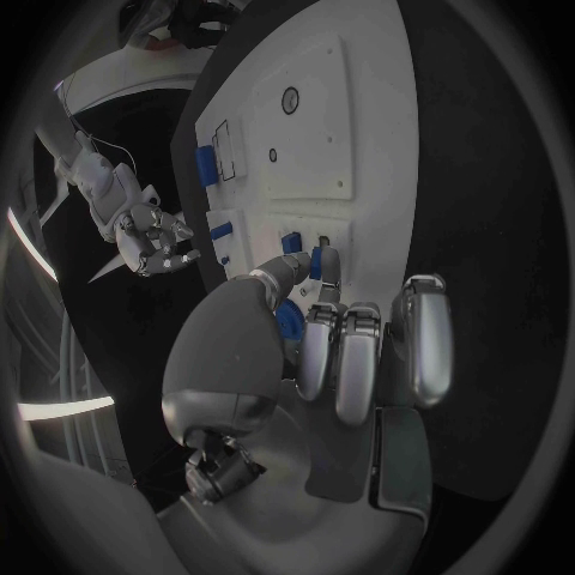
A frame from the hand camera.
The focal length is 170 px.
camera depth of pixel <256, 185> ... 19cm
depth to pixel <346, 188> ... 11cm
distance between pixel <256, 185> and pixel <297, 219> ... 8cm
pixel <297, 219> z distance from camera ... 16cm
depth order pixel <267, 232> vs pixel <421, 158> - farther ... pixel <267, 232>
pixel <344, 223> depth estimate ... 13cm
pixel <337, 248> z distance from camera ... 14cm
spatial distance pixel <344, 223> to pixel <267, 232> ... 11cm
